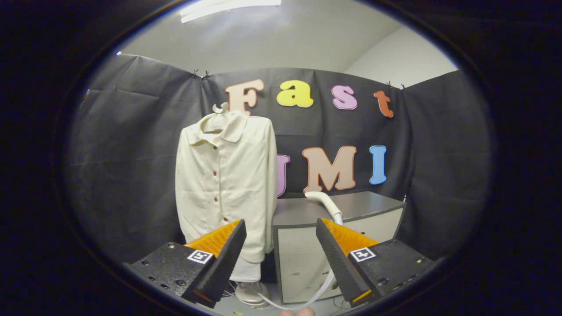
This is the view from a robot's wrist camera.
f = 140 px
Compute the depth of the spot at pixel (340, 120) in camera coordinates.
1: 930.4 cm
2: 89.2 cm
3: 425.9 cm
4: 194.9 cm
2: 89.2 cm
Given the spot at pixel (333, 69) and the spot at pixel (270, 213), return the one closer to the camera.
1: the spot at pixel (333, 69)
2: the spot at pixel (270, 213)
2: the spot at pixel (270, 213)
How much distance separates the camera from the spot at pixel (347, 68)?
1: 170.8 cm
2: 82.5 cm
1: 170.8 cm
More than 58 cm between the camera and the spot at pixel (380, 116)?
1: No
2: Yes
2: Yes
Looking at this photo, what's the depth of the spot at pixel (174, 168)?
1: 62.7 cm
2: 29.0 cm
1: 62.7 cm
